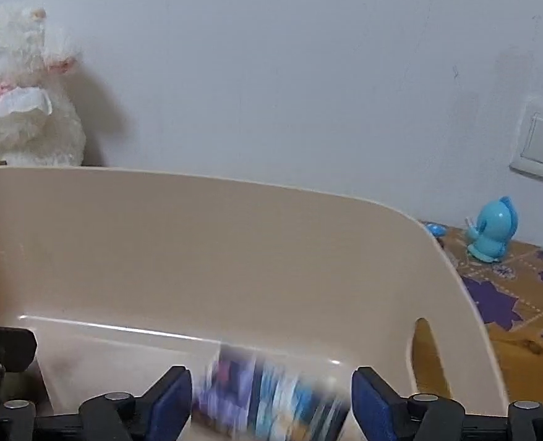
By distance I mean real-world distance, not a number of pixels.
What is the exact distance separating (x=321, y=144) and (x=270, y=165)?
6.3cm

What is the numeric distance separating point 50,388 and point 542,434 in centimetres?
25.6

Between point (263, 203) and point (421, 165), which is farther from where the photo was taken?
point (421, 165)

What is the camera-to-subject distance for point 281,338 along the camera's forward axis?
0.284 meters

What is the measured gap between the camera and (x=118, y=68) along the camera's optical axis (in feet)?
1.630

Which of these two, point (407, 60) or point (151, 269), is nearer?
point (151, 269)

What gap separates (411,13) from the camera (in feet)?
1.382

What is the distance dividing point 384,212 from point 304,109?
0.269 m

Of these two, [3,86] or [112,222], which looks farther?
[3,86]

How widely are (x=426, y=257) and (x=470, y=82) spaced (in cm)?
30.7

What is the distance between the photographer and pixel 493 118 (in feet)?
1.475

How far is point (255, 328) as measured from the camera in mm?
285

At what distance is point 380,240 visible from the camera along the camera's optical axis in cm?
24.7

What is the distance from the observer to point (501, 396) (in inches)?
4.85

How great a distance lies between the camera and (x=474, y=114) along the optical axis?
45.3 centimetres

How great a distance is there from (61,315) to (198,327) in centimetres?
9.9

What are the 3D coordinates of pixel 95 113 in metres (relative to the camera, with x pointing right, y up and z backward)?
(-0.214, 0.134, -0.527)

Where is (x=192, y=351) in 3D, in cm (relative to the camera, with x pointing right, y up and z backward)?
(-5.1, -8.2, -28.1)

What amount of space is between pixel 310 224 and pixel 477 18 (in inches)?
12.66

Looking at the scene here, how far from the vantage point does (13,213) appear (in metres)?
0.263

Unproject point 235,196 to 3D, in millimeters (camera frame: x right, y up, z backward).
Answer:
(-20, 14, -255)

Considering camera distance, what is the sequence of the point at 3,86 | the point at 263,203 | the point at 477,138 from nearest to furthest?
1. the point at 263,203
2. the point at 3,86
3. the point at 477,138

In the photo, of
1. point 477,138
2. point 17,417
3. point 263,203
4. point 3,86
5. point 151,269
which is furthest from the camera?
point 477,138
